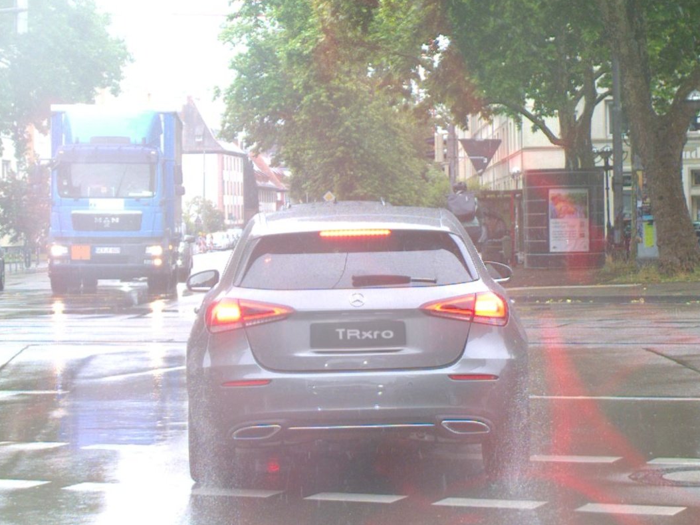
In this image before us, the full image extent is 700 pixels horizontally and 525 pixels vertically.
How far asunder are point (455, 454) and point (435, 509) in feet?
1.13

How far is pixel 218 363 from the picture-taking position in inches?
436

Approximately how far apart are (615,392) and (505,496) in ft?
2.40

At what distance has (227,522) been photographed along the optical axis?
11053mm

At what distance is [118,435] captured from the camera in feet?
36.4

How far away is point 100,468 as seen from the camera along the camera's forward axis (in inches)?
430

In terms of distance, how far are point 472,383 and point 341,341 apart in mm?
743

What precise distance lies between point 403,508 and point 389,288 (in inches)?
42.0

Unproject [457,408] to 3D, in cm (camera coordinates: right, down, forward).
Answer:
(52, 70, 1100)

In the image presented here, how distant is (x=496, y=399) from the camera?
36.1 feet

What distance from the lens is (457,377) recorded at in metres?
11.1

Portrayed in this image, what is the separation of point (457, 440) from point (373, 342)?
2.11 feet

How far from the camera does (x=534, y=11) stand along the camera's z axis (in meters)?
68.0

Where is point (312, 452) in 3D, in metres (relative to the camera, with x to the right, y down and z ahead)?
(-0.19, 0.93, 11.21)

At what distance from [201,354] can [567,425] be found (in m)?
1.81

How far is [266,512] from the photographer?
11.0 m

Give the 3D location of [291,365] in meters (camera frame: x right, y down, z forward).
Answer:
(-0.28, 0.50, 11.05)

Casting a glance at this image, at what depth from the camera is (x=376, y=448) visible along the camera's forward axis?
36.9 feet
